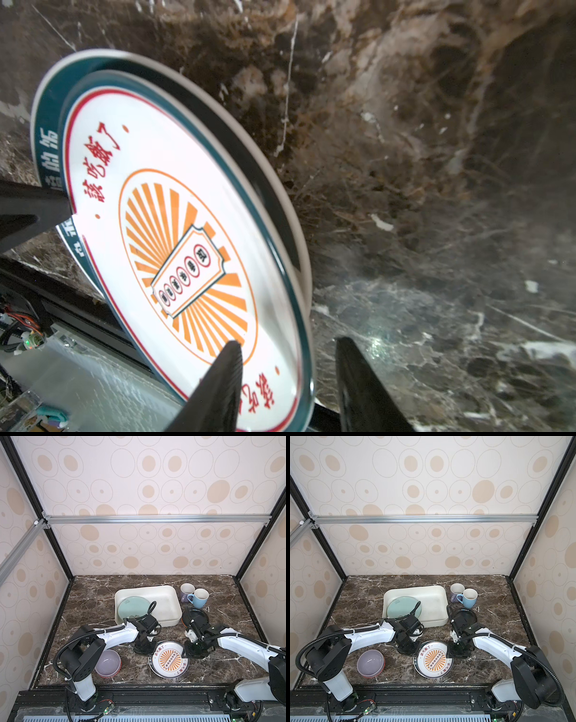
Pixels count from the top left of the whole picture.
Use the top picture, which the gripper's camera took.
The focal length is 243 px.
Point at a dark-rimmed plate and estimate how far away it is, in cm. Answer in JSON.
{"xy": [47, 123], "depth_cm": 12.5}
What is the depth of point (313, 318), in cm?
13.9
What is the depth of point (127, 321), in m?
0.18
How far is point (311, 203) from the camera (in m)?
0.11
